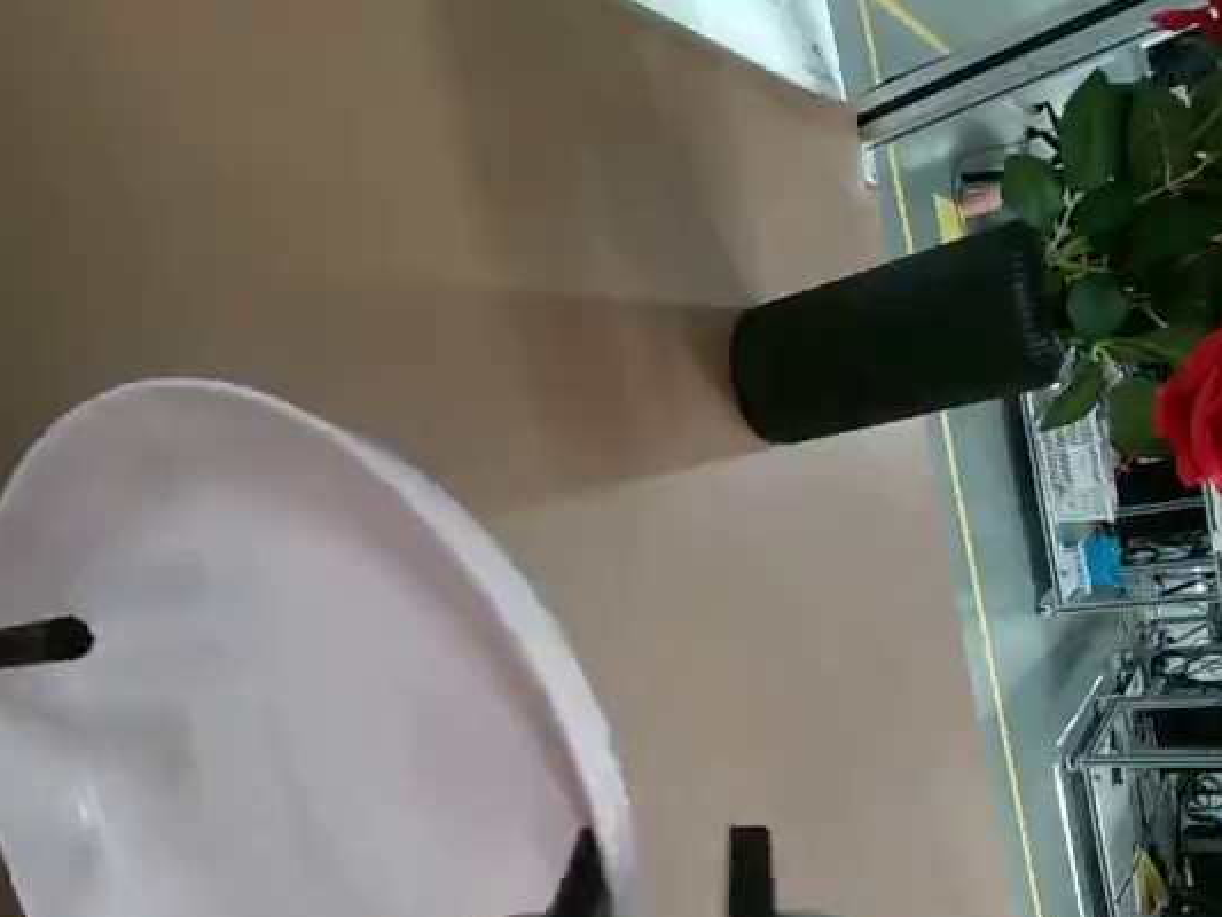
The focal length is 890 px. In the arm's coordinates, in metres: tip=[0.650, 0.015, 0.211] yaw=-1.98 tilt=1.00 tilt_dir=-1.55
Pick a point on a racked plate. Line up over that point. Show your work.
Racked plate: pixel (292, 686)
Going straight down, the gripper lands at: (163, 827)
Gap right in the image: about -0.039 m (as if seen from straight overhead; perspective puts the point's pixel right of the landing spot)
Gap up in the image: about 0.031 m
Image right, in the arm's axes = (cos(yaw), sin(yaw)) = (cos(-1.98), sin(-1.98)) = (-0.398, -0.917)
Image up, in the arm's axes = (-sin(yaw), cos(yaw)) = (0.917, -0.398)
Move = gap right * image right + gap up * image up = -0.039 * (-0.398, -0.917) + 0.031 * (0.917, -0.398) = (0.044, 0.023) m
Target = tip + move = (0.650, 0.015) + (0.044, 0.023) = (0.694, 0.038) m
Distance to move = sqrt(0.044^2 + 0.023^2) = 0.050 m
Already lined up (within 0.02 m)? 0.050 >= 0.02, so no
